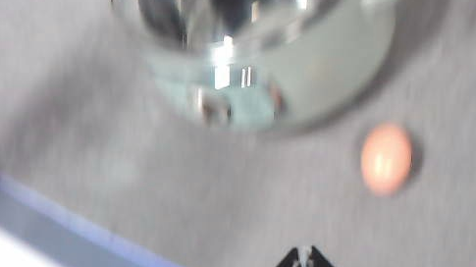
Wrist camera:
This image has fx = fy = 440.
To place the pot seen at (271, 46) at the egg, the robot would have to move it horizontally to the right in the image.
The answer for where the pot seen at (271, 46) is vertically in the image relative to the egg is up.
